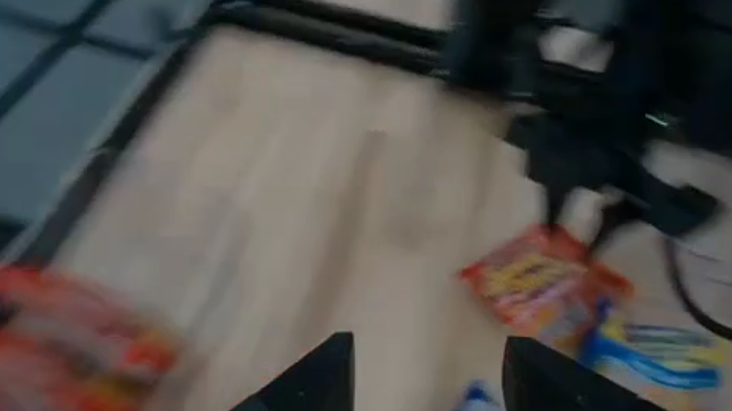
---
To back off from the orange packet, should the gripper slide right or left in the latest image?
left
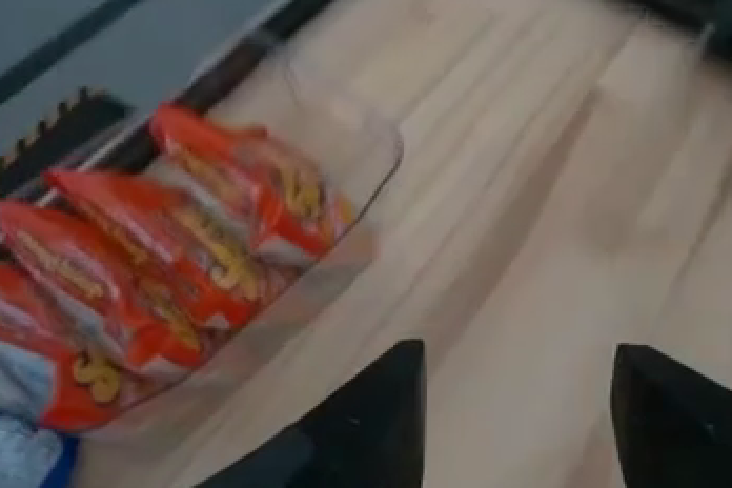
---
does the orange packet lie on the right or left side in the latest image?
left
